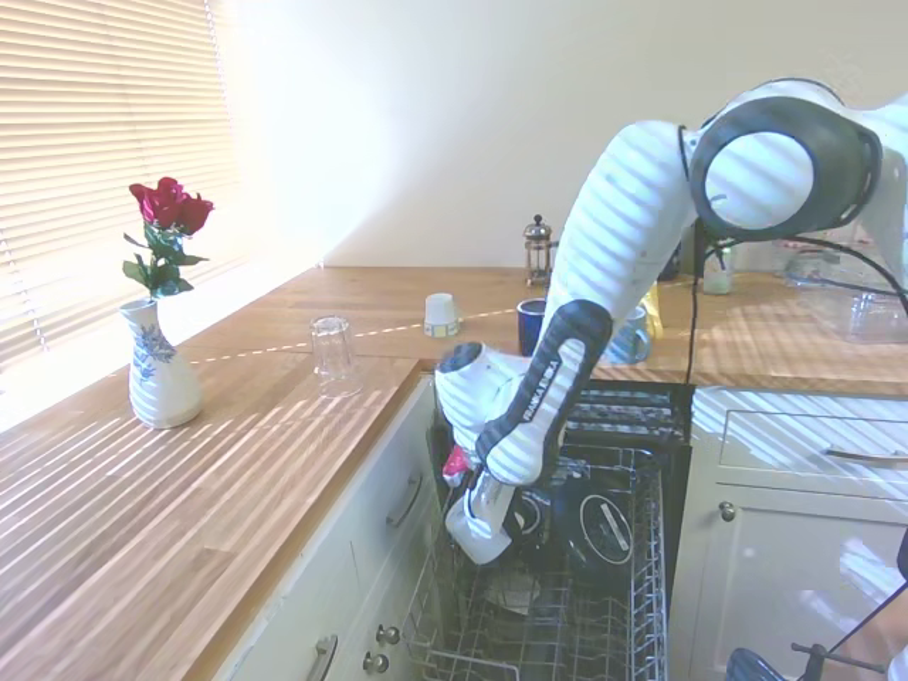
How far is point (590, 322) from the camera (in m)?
0.575
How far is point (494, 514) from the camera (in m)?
0.790
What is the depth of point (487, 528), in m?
0.769
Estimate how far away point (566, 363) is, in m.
0.596
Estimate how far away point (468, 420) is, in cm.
74.1
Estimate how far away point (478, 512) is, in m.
0.760
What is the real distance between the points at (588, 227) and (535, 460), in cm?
26.6
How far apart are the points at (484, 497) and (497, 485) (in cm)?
4.9
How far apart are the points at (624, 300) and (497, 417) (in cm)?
20.9
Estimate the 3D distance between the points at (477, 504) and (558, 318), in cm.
30.2
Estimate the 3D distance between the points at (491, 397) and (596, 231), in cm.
26.9
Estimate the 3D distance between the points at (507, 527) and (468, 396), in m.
0.286
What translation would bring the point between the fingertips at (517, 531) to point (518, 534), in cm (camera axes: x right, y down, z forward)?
0.1, 0.0, -1.3
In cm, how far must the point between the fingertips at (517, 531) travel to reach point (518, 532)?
1.7
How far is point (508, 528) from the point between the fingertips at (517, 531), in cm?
2.5
